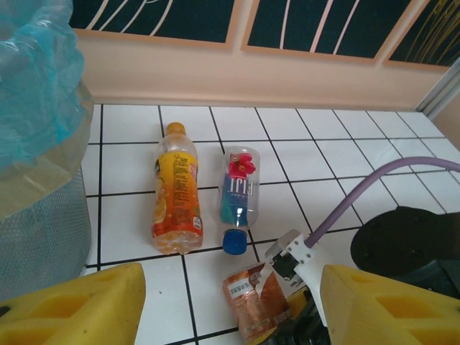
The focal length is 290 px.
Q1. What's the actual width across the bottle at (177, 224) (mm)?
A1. Around 53 mm, I'd say.

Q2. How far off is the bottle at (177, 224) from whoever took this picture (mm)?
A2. Depth: 323 mm.

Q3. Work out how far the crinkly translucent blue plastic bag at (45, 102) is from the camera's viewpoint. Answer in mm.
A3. About 132 mm.

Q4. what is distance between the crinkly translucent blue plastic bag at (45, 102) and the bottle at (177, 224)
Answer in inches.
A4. Around 8.4 in, point to point.

